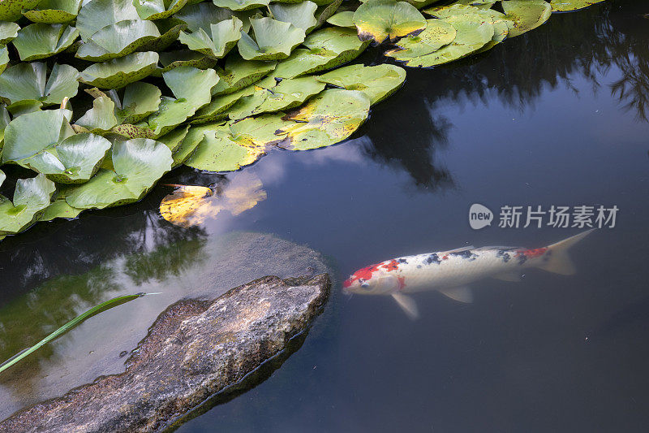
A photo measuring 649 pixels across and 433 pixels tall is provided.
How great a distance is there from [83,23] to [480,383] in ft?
13.4

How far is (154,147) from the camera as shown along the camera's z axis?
3574 millimetres

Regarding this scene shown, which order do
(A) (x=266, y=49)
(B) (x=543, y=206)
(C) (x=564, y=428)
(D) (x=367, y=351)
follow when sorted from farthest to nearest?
(A) (x=266, y=49) > (B) (x=543, y=206) > (D) (x=367, y=351) > (C) (x=564, y=428)

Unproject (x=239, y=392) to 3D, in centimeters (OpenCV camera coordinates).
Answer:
(-39, 81, 233)

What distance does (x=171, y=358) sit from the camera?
93.8 inches

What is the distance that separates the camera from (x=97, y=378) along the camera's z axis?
8.08 feet

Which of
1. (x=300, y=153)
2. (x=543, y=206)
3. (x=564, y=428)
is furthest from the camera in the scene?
(x=300, y=153)

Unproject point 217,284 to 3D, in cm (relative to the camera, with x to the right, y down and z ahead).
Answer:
(-62, 39, 289)

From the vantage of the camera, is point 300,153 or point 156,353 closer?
point 156,353

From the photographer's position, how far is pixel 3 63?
3.79 m

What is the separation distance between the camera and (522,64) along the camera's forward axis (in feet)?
14.8

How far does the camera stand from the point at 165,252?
3203 mm

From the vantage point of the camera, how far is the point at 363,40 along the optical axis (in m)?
4.65

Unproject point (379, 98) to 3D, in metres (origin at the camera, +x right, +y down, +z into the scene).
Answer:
(0.44, -0.95, 4.06)

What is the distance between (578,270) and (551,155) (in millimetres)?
1002

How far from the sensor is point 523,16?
16.4 feet

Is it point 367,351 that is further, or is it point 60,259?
point 60,259

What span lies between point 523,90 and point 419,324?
2.55m

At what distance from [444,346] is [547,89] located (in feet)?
8.81

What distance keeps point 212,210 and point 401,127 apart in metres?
1.62

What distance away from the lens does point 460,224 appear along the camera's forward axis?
3008 millimetres

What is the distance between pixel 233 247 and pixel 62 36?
103 inches
